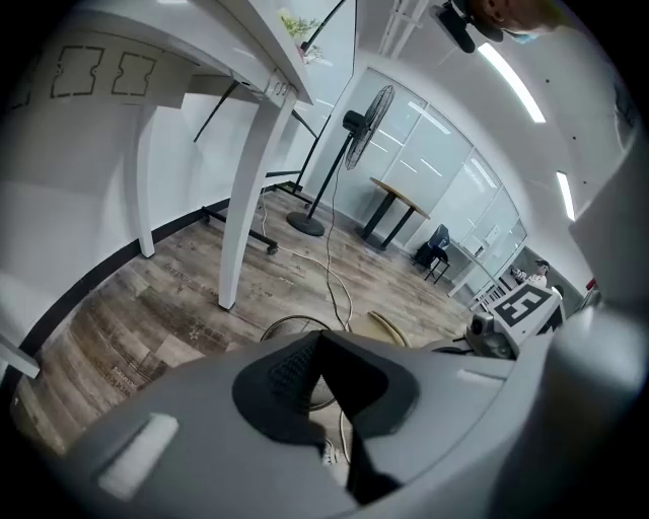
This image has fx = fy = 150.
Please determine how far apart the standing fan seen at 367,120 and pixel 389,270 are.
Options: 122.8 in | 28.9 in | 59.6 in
59.6 in
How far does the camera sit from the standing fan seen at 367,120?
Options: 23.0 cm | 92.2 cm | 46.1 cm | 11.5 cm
92.2 cm
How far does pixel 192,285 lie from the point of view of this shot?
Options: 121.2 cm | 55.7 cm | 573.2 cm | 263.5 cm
55.7 cm
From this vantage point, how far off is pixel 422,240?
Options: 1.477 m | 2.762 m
2.762 m
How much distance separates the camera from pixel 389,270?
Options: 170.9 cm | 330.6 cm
170.9 cm
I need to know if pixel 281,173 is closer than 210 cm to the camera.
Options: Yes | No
Yes
